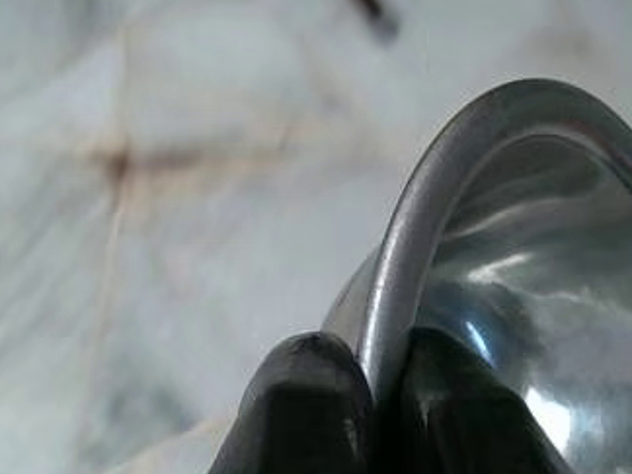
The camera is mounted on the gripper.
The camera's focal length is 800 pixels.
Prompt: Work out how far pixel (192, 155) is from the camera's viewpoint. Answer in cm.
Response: 79.5 centimeters

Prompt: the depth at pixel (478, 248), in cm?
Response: 16.6 centimeters

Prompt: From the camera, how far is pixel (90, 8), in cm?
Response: 85.0 centimeters

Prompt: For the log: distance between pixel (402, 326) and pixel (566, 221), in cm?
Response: 9.2 centimeters

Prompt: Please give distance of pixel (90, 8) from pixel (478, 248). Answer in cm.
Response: 77.4 centimeters

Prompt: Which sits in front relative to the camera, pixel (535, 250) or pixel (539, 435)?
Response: Pixel (539, 435)

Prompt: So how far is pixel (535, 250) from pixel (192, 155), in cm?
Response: 65.0 centimeters

